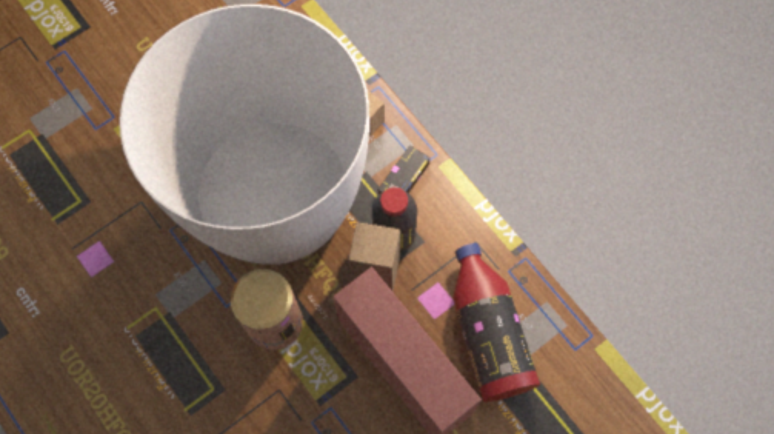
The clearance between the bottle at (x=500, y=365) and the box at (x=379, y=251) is 66 mm.
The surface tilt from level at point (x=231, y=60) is 83 degrees.
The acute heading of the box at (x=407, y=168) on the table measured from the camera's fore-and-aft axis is 36 degrees.
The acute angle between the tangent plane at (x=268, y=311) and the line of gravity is 89 degrees.
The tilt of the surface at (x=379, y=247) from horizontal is 0 degrees.
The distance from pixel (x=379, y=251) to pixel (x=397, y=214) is 50 mm.
